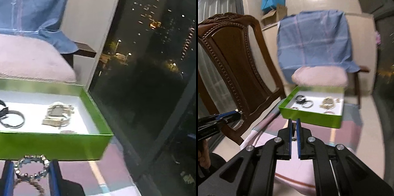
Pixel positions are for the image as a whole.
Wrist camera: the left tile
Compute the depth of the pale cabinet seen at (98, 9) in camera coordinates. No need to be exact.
approximately 126 centimeters
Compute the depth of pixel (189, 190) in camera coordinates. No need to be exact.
approximately 79 centimeters
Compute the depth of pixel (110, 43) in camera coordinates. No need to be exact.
approximately 142 centimeters
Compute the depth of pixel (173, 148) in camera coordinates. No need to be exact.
approximately 91 centimeters
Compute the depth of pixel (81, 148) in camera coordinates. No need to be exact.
approximately 40 centimeters
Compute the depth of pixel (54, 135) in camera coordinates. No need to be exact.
approximately 36 centimeters
